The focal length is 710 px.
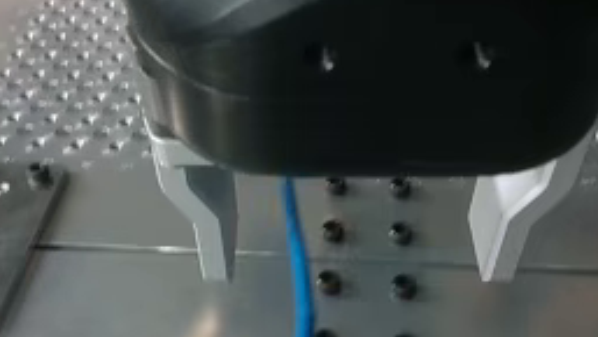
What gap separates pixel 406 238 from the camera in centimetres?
30.4

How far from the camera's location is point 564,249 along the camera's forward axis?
30.0 centimetres

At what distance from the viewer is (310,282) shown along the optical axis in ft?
0.944

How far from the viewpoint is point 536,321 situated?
0.272 m

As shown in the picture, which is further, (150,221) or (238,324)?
(150,221)

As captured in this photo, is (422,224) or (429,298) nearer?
(429,298)

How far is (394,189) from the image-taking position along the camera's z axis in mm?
328

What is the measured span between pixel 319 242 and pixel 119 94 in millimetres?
156

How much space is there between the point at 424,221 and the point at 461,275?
0.034 metres

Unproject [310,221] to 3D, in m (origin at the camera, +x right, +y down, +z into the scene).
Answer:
(0.005, 0.024, 0.317)

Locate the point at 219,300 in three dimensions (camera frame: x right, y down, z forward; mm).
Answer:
(-32, 54, 284)

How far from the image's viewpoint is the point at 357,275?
293mm

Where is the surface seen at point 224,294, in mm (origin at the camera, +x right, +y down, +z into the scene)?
(-31, 51, 287)

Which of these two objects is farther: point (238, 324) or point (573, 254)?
point (573, 254)

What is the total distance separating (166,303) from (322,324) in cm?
6.4

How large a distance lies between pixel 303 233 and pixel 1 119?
0.181m

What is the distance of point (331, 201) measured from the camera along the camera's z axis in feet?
1.070

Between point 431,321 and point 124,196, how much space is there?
154 mm

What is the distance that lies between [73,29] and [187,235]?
199 millimetres

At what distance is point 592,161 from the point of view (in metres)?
0.344

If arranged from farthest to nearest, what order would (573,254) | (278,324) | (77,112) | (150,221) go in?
(77,112) > (150,221) > (573,254) > (278,324)

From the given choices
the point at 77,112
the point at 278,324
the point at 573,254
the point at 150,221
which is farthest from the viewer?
the point at 77,112

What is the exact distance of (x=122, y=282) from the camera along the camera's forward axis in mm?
293
